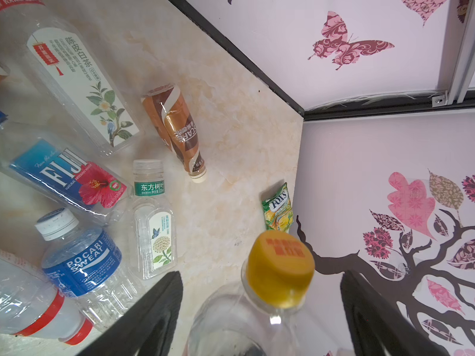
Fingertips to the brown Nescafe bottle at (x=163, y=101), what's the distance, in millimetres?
Close to 275 millimetres.
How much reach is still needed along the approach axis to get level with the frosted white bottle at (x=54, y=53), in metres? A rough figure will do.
0.17 metres from the fingertips.
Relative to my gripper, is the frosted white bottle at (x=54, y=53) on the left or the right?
Left!
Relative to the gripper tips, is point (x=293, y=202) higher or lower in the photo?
In the photo, point (x=293, y=202) appears higher than the gripper tips.
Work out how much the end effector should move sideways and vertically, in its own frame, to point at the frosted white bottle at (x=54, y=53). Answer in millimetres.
The gripper should go 204 millimetres to the left and 95 millimetres up.
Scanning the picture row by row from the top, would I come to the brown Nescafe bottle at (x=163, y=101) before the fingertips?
Yes.
